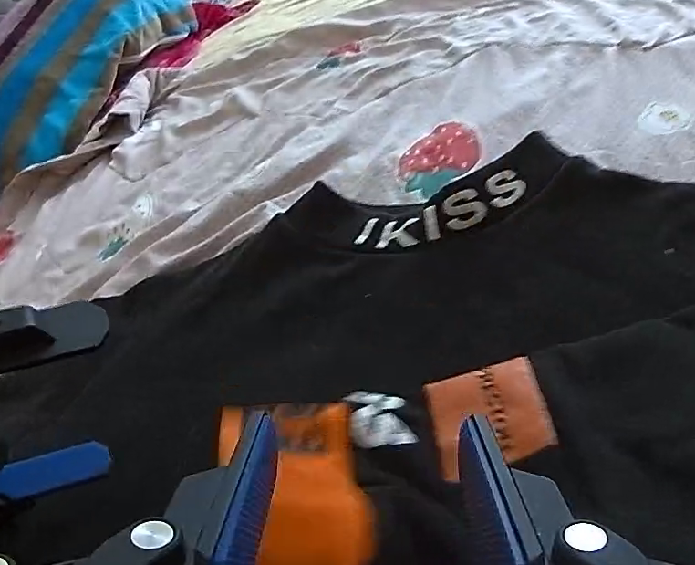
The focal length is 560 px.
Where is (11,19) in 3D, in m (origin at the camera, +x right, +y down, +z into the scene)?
(-0.614, -0.477, 0.803)

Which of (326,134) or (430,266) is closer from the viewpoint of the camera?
(430,266)

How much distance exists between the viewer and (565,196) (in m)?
0.25

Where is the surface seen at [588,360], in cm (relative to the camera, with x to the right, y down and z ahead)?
(8.9, 2.9, 19.1)

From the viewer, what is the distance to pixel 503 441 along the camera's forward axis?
0.18 metres

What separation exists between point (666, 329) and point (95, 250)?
0.45 m

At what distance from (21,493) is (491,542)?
21.5cm

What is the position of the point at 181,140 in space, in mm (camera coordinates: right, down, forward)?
(-175, -150, 560)

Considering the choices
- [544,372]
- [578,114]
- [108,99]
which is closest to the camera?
[544,372]

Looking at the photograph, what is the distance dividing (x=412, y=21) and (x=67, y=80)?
1.745 feet

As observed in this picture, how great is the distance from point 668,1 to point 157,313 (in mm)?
466

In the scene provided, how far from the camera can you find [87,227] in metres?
0.51

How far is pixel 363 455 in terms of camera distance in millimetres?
195

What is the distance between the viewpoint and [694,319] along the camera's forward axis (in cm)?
17.8

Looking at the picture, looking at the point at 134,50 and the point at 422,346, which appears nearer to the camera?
the point at 422,346

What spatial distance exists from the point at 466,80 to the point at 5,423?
1.353 feet

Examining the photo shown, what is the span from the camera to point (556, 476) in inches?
6.48

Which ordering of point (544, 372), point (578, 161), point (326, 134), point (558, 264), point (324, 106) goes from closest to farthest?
point (544, 372)
point (558, 264)
point (578, 161)
point (326, 134)
point (324, 106)

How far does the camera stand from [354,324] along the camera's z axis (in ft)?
0.86

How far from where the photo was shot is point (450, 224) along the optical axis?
0.27 meters

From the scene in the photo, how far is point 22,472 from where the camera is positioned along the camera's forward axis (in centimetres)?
21.4

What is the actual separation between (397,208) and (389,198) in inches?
1.45

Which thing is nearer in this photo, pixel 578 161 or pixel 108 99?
pixel 578 161
